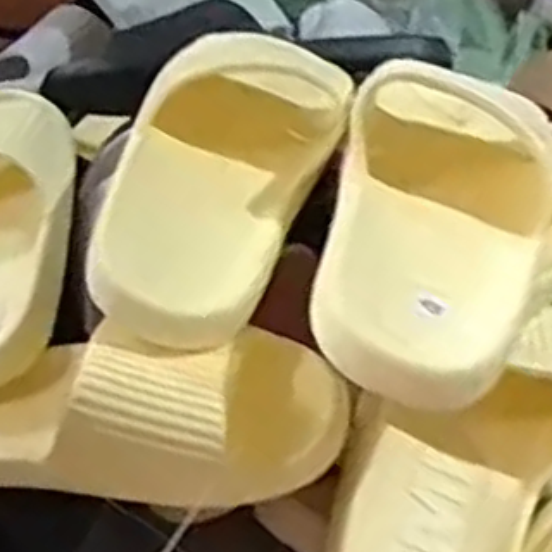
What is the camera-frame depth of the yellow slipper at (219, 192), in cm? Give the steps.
Edge pixels: (283, 39), (134, 339)
Actual size across the view ≈ 18.5 cm
Apparent size = √((283 - 134)² + (339 - 39)²) = 335 px
Focal length ≈ 1090 px
Distance = focal length × actual size / apparent size = 1090 × 18.5 / 335 = 60.2 cm
